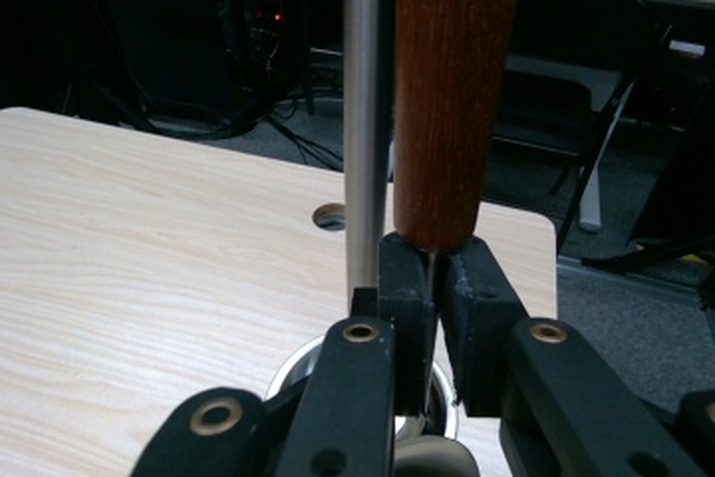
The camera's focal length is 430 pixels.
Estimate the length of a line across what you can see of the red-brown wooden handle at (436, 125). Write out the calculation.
Physical span: about 1.8 cm
Opposite edges: (396, 125), (492, 126)
Span in pixels = sqrt((492 - 396)^2 + (126 - 125)^2) = 96 px
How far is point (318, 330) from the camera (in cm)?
38.5
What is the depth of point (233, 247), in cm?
45.3
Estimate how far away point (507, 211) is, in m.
0.521
